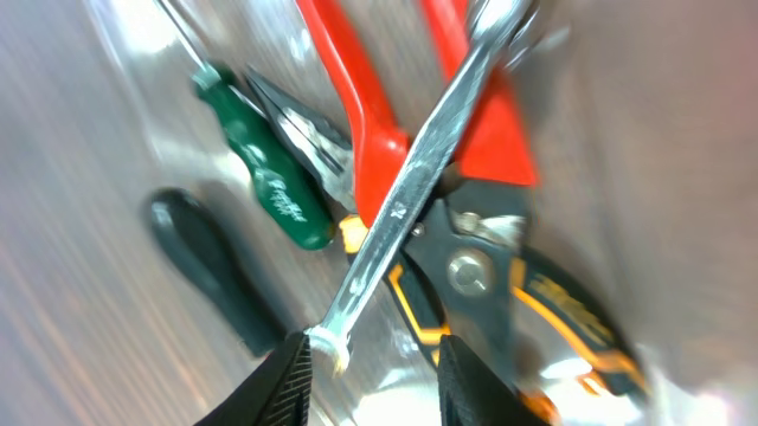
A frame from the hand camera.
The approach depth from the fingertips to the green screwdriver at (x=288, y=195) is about 0.045 metres.
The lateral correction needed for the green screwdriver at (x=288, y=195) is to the left.
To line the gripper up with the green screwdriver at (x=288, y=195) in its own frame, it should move 0.029 metres left and 0.024 metres up.
